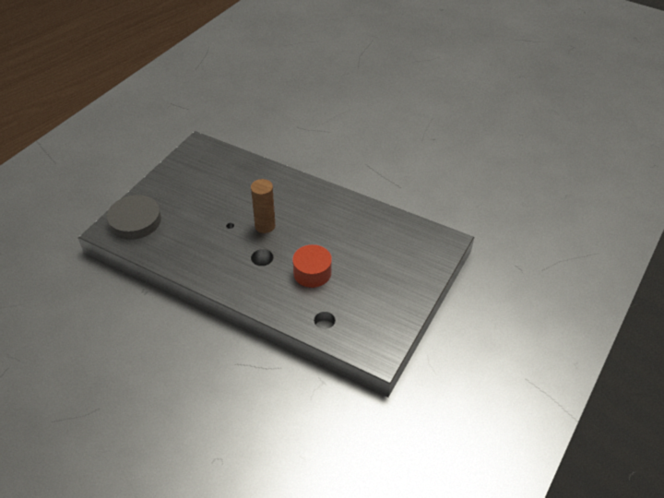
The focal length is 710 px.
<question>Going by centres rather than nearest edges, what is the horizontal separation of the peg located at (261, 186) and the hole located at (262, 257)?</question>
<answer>Approximately 2.3 cm.</answer>
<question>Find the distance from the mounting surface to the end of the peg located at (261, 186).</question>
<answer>Approximately 2.9 cm.</answer>
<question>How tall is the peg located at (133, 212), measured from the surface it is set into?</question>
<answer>Approximately 0.6 cm.</answer>
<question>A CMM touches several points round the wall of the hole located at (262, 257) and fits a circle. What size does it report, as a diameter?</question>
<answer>Approximately 1.2 cm.</answer>
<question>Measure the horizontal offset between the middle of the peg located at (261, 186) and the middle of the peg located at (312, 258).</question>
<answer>Approximately 4.3 cm.</answer>
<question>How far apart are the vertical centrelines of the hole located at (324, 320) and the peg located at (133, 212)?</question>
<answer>Approximately 12.4 cm.</answer>
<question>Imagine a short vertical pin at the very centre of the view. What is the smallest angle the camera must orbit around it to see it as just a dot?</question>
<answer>Approximately 42 degrees.</answer>
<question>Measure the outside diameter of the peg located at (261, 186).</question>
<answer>Approximately 1.1 cm.</answer>
